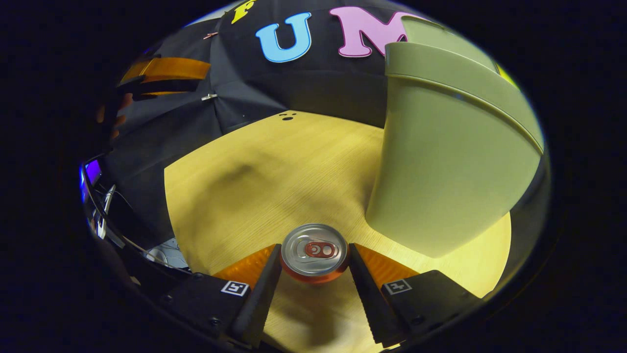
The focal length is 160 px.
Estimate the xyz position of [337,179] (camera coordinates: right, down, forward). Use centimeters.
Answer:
(5.1, -0.7, 33.9)

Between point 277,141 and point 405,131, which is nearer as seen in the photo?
point 405,131

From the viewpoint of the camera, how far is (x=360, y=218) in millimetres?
258

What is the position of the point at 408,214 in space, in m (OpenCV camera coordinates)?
(0.119, 0.047, 0.169)

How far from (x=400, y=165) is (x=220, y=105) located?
0.935 meters

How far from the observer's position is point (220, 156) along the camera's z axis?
471 mm

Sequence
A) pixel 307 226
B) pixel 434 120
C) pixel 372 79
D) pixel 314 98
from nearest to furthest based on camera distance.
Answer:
pixel 434 120 < pixel 307 226 < pixel 372 79 < pixel 314 98

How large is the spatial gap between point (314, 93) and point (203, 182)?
57.2cm

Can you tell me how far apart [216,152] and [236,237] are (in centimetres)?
41.0

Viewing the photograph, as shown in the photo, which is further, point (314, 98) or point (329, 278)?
point (314, 98)

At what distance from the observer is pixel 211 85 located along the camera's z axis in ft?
1.844

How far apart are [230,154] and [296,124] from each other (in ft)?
0.966

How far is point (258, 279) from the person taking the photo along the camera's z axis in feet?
0.263

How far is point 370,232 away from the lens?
0.768 ft

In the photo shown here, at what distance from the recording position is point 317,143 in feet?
1.522

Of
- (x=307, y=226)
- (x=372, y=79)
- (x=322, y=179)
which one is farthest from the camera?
(x=372, y=79)

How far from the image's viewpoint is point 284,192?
0.319 m

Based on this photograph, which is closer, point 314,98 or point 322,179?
point 322,179

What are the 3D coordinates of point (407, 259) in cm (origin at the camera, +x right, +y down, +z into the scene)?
(14.5, 13.7, 18.4)

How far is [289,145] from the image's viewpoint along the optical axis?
18.58 inches

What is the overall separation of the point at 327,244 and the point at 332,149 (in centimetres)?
35.2

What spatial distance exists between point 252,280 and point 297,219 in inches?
7.44

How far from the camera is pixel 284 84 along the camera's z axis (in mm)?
593
